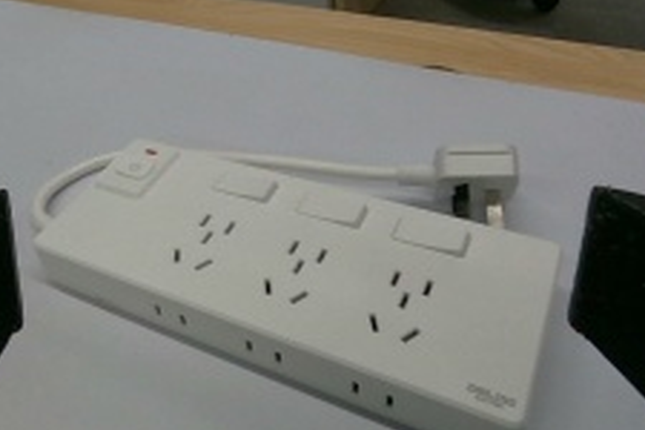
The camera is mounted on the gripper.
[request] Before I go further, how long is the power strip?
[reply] 0.210 m.
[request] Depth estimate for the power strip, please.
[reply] 0.240 m.
